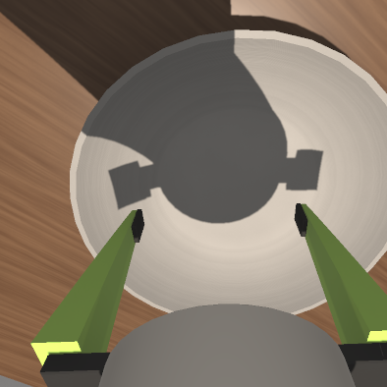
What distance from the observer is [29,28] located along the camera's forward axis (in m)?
0.15

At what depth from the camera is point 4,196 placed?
0.20 meters

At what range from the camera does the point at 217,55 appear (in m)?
0.13

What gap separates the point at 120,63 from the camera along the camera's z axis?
0.16m

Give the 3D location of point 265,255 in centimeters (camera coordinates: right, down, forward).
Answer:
(4.9, 4.2, 21.0)

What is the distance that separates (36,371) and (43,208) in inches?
7.17

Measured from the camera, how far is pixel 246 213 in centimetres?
19.8

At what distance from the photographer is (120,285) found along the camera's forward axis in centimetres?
13.7

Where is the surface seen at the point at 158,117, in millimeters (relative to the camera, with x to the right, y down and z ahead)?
(-18, -40, 162)

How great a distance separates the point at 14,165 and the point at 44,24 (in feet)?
0.28

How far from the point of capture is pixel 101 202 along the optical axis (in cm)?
17.7

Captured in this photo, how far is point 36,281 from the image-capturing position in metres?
0.24
